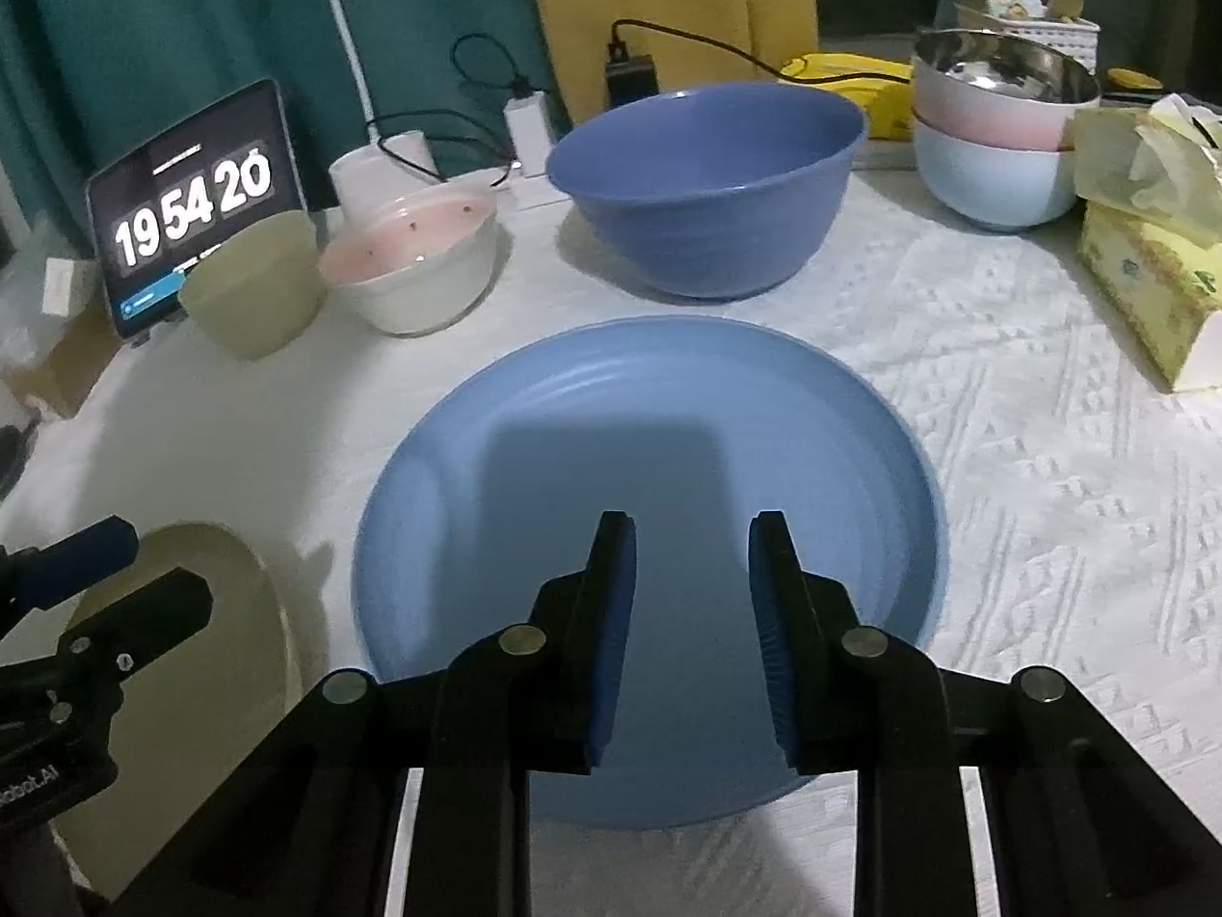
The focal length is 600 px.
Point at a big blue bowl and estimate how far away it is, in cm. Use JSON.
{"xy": [782, 144], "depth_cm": 34.0}
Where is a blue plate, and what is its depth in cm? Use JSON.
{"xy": [690, 426], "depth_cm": 24.0}
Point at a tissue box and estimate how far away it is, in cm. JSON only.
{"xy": [1161, 279], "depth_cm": 21.0}
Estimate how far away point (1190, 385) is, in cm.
20.5
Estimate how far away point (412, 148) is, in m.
0.43
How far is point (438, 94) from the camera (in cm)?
45.3
